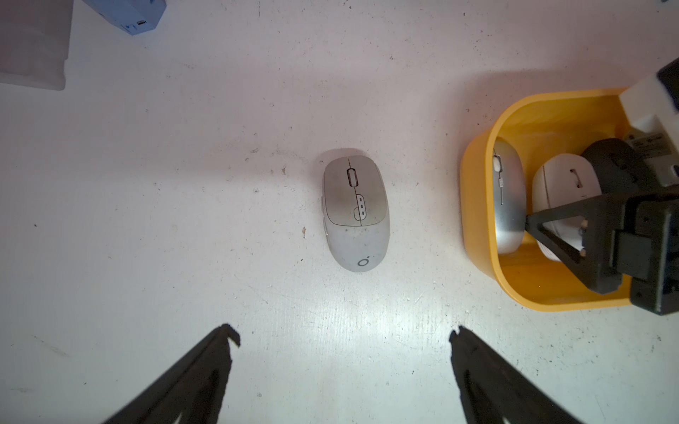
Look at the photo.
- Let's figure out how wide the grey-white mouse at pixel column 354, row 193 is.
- 2.4 inches
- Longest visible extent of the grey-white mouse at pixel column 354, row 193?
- 4.2 inches
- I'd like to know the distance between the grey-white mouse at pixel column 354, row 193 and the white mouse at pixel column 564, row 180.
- 7.8 inches
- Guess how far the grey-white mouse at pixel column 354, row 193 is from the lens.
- 8.6 inches
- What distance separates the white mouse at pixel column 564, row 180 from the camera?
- 8.8 inches
